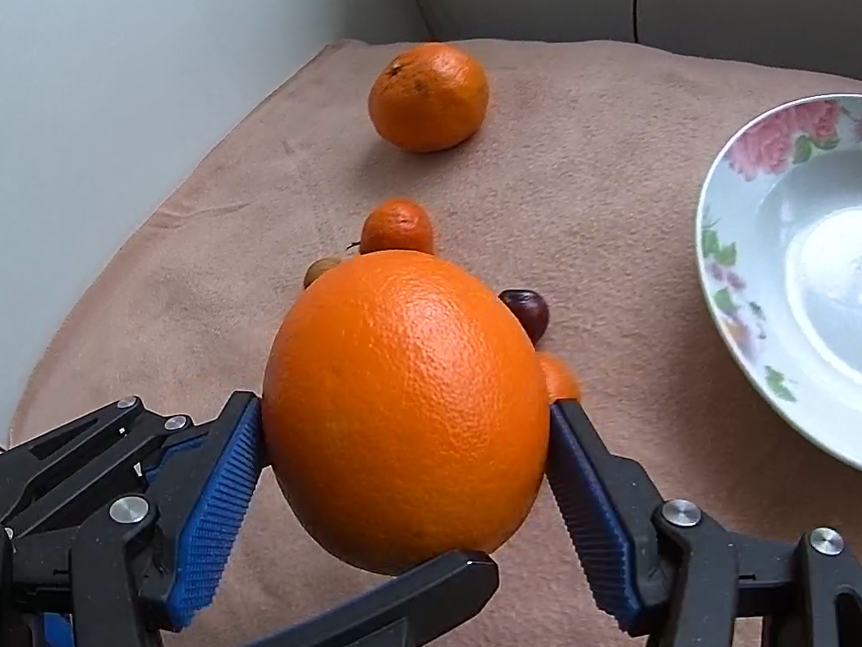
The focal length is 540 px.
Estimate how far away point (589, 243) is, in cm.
23.1
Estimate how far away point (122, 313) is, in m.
0.348
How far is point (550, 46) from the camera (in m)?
0.346
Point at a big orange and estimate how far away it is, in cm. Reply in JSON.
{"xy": [407, 411], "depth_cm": 9.1}
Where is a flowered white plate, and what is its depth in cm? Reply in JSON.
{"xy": [858, 218], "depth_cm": 16.9}
